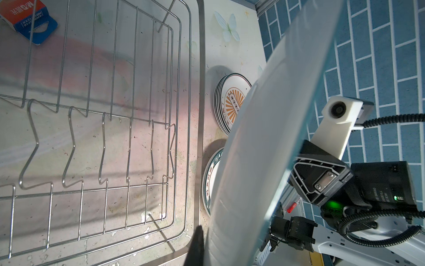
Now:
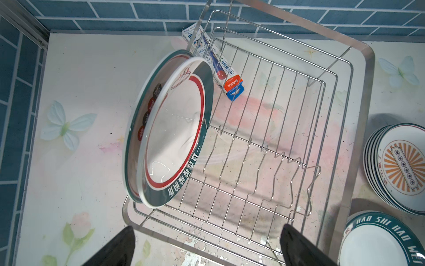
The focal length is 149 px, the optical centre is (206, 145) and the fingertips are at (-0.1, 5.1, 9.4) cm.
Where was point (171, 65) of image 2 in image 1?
out of view
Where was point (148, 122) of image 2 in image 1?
out of view
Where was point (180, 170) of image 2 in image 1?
out of view
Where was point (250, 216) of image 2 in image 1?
[123, 200]
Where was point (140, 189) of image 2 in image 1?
out of view
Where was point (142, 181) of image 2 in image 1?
out of view
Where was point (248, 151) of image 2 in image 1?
[95, 123]
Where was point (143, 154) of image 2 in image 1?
out of view
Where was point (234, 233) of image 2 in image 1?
[103, 233]
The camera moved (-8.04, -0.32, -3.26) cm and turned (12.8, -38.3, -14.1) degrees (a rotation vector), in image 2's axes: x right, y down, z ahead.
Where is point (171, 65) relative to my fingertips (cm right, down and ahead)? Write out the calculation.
Match in image 1: out of view, so can't triangulate
Depth ≈ 14.8 cm
Right of the camera ≈ -3.5 cm
Down from the camera ≈ -7.4 cm
Offset = (right, down, depth) − fingertips = (-3.5, -7.4, 14.8) − (-0.1, 5.1, 9.4) = (-3.4, -12.5, 5.4) cm
Between the fingers? no
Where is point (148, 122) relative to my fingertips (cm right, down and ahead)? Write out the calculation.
Match in image 1: out of view, so can't triangulate
Depth ≈ 13.1 cm
Right of the camera ≈ -5.1 cm
Down from the camera ≈ -1.8 cm
Offset = (right, down, depth) − fingertips = (-5.1, -1.8, 13.1) − (-0.1, 5.1, 9.4) = (-5.0, -6.9, 3.7) cm
Between the fingers? no
